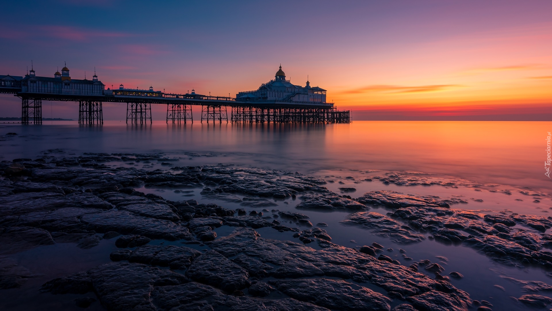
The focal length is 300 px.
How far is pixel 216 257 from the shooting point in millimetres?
4727

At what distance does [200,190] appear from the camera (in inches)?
368

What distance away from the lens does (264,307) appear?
11.3 ft

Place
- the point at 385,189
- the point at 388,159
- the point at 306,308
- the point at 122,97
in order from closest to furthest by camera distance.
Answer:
1. the point at 306,308
2. the point at 385,189
3. the point at 388,159
4. the point at 122,97

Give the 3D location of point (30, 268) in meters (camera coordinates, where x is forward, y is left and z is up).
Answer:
(4.26, 3.45, -1.59)

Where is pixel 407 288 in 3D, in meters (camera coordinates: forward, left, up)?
(3.96, -1.72, -1.74)

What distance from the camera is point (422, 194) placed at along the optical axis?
912 cm

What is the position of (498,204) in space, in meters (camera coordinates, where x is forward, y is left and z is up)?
(8.20, -6.02, -1.32)

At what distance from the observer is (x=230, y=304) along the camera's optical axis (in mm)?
3492

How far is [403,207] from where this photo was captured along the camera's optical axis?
7629 millimetres

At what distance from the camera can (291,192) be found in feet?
29.7

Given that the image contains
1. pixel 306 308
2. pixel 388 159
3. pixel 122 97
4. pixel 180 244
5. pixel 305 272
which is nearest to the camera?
pixel 306 308

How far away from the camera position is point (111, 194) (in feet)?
26.7

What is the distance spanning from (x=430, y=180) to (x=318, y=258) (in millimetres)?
8522

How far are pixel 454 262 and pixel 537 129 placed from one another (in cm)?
8686

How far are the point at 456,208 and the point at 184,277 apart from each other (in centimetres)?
681

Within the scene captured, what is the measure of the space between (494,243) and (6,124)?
90588mm

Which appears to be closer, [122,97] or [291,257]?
[291,257]

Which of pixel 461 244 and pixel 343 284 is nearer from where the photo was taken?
pixel 343 284

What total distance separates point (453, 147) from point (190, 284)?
27678 millimetres

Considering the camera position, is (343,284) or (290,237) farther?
(290,237)

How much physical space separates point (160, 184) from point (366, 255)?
727 centimetres

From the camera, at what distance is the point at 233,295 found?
3.72m
